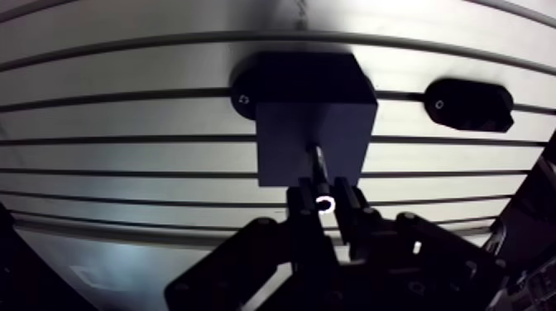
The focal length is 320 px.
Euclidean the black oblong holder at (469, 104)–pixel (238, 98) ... 7.8 in
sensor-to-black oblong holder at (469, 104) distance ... 9.1 in
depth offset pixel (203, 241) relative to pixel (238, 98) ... 6.5 in
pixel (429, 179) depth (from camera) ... 13.0 in
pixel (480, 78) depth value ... 9.3 in
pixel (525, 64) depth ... 8.9 in
